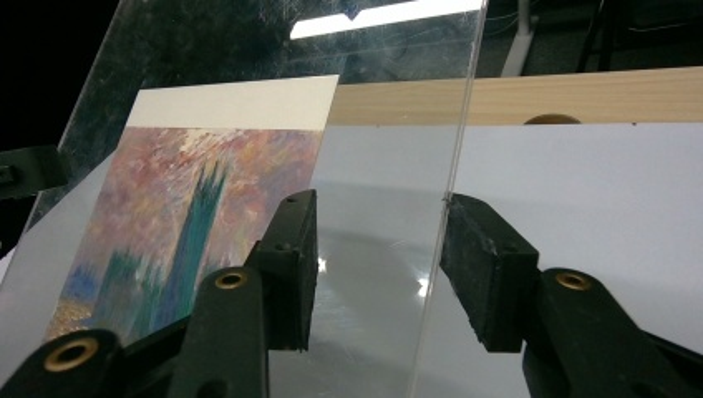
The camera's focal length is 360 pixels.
Locate a panel and estimate the distance from the camera (inches). If something is missing from the image, reply "None".
column 390, row 191, 6 inches
